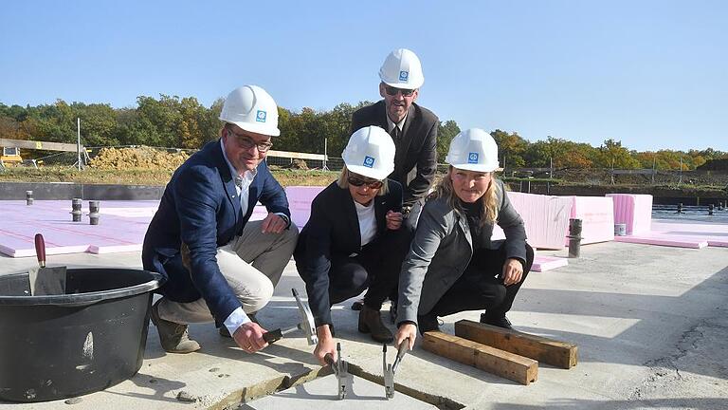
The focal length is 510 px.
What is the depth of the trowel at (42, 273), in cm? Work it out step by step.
Edge pixels: (40, 233), (39, 296)
Physical span ~ 30.9 cm
Span in pixels = sqrt((40 - 39)**2 + (296 - 233)**2) = 63 px
Depth = focal length * physical span / span in pixels = 510 * 30.9 / 63 = 250.1 cm
